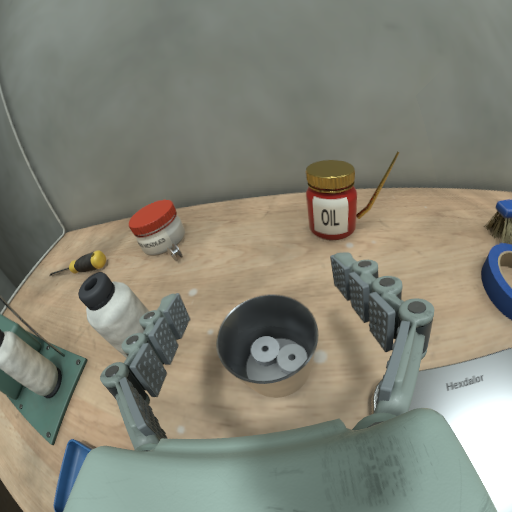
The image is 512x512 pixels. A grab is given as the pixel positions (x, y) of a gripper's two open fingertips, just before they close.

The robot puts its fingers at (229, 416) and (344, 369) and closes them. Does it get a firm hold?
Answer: No

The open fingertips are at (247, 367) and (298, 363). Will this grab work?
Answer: No

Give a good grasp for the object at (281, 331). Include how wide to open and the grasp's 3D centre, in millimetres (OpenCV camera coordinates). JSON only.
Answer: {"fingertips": [[228, 380], [323, 346]], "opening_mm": 90, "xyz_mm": [18, 96, 193]}

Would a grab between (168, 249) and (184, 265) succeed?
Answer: No

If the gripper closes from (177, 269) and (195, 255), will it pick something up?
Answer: No

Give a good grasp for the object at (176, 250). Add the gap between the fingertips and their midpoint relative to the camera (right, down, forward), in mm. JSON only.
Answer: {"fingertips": [[163, 265], [189, 247]], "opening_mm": 49, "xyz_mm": [-119, 1, 343]}

